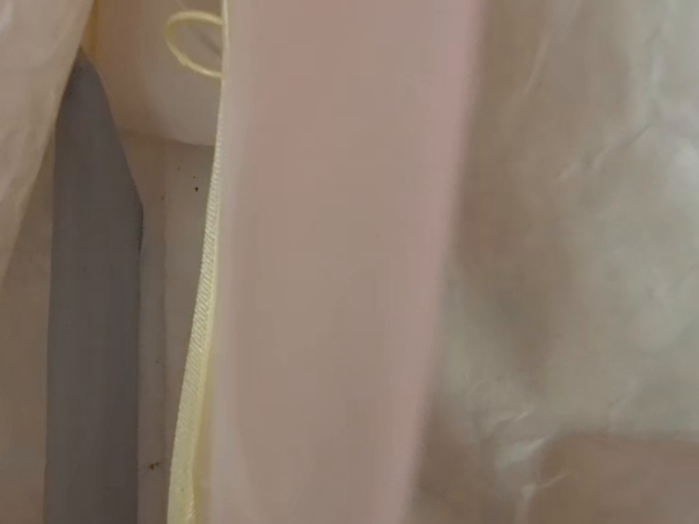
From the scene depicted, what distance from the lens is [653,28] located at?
0.569ft

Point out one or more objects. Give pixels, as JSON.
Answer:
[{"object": "bag", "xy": [636, 257]}, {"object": "yellow zipper", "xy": [191, 400]}]

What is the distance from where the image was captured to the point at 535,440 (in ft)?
0.743

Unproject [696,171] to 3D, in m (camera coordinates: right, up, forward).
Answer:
(0.082, 0.020, 0.178)

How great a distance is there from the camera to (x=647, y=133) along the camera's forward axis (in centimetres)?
18.1

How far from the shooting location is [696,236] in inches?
7.19

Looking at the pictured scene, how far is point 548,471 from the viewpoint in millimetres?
221

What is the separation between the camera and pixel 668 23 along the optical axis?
0.561 ft

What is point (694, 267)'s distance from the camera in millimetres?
185

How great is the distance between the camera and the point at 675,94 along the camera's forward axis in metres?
0.175
